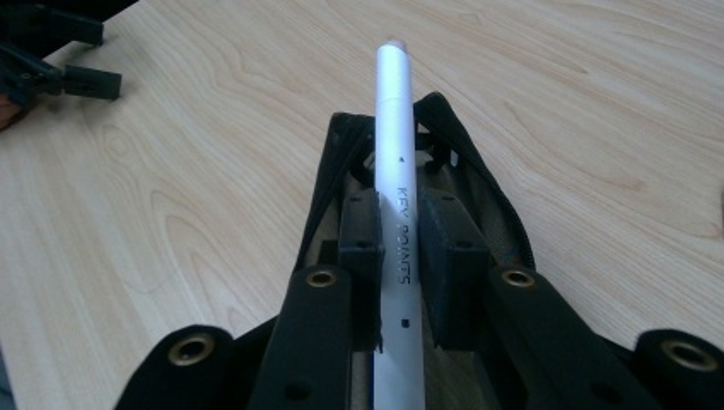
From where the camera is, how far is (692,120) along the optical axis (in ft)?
0.75

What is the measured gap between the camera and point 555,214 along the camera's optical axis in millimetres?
215

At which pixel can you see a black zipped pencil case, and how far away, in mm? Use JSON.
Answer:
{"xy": [492, 212], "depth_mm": 156}

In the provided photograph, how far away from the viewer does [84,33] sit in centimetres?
36.6

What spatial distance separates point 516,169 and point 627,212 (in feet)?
0.21

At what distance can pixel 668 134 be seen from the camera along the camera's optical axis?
0.23 meters

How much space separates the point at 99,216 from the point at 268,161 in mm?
132

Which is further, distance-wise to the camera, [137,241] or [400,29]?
[400,29]

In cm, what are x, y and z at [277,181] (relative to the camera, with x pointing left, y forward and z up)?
(5.8, 25.9, 1.6)

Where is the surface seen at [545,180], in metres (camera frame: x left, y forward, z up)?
(-0.112, 0.226, 0.015)

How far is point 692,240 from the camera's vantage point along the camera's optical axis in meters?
0.20

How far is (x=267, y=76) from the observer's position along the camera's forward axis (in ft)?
1.03

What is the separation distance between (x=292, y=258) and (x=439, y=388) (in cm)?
11.0

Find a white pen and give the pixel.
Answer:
[397,212]

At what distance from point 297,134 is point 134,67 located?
20.2 cm

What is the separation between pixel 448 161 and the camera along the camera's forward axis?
9.13 inches

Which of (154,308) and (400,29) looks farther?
(400,29)

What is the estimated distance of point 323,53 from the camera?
12.39 inches

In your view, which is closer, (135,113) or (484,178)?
(484,178)
